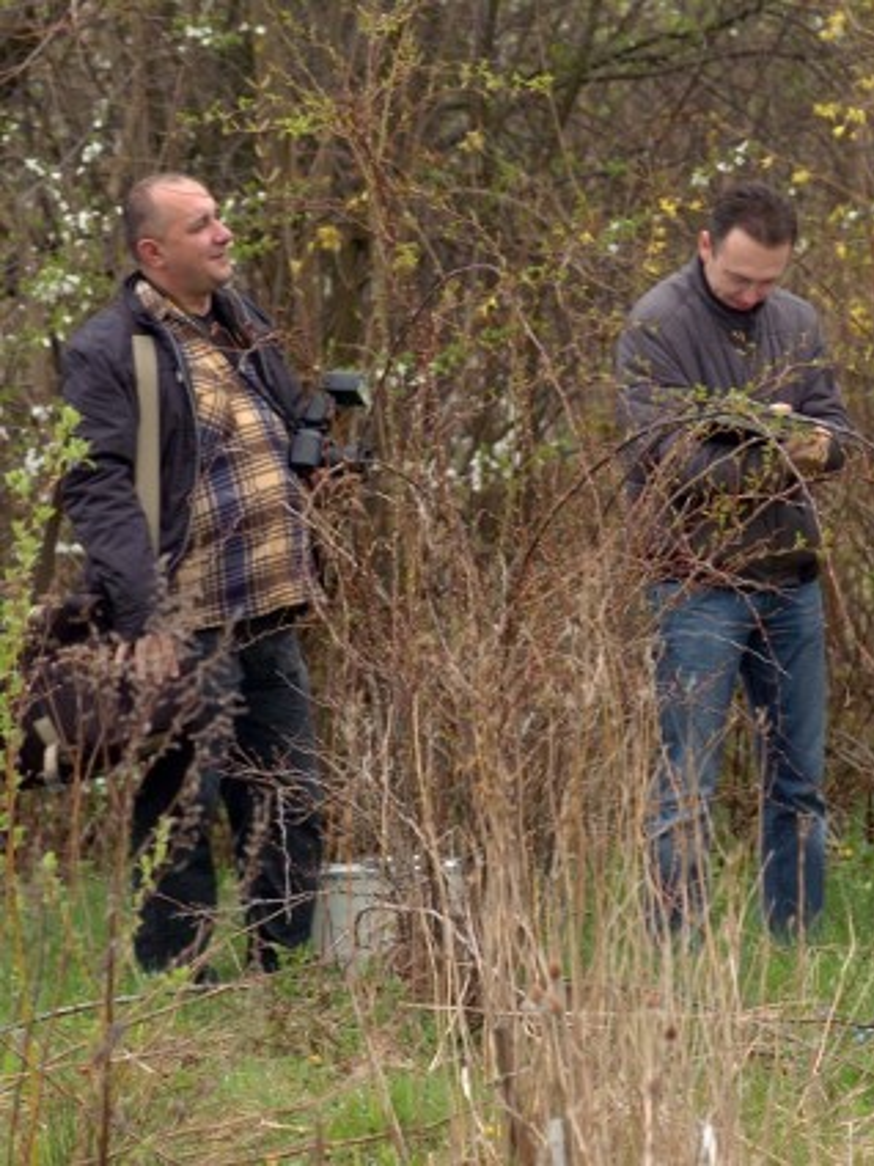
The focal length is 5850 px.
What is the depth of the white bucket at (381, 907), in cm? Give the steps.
Edge pixels: (314, 913), (467, 913)
Physical size ≈ 32.7 cm
Size in pixels = 467 - 314 = 153 px
Distance from the camera = focal length × physical size / size in pixels = 5850 × 32.7 / 153 = 1250.3 cm
